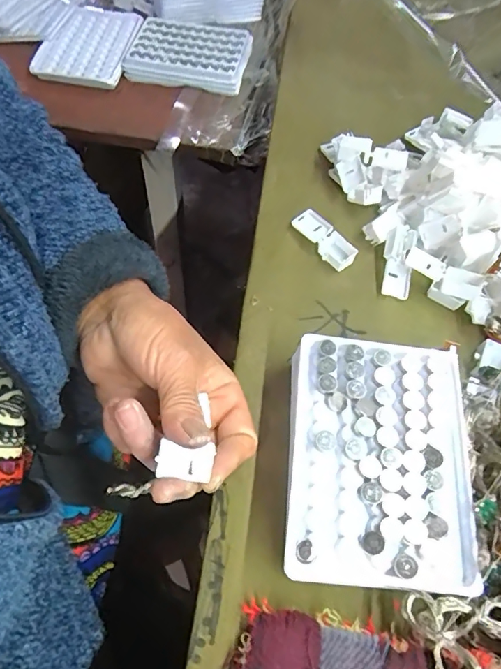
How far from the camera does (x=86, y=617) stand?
0.318 m

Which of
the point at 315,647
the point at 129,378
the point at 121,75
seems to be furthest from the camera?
the point at 121,75

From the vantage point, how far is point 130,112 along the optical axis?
1.648ft

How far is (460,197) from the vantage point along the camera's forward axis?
1.080ft

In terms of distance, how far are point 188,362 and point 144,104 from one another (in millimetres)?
376

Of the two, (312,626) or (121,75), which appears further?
(121,75)

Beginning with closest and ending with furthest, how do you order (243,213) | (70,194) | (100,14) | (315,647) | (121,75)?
(315,647)
(70,194)
(121,75)
(100,14)
(243,213)

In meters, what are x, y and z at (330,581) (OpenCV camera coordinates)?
(0.041, 0.126, 0.242)

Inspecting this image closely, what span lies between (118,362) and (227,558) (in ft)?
0.405

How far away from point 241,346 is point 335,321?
0.069 meters

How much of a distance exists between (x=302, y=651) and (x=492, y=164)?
324mm

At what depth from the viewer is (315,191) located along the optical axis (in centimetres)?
39.6

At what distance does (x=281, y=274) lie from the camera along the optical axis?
13.75 inches

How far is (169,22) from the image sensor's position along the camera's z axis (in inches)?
21.58

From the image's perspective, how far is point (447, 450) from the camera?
0.253 meters

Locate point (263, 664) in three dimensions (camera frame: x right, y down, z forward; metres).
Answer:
(0.006, 0.152, 0.219)

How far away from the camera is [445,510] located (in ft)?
0.787

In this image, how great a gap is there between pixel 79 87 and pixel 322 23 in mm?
310

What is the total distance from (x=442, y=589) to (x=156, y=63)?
543 mm

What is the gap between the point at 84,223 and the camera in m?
0.307

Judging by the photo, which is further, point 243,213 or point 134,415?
point 243,213

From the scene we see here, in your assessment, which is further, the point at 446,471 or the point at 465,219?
the point at 465,219

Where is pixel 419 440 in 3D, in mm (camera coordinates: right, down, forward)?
(91, 57, 255)
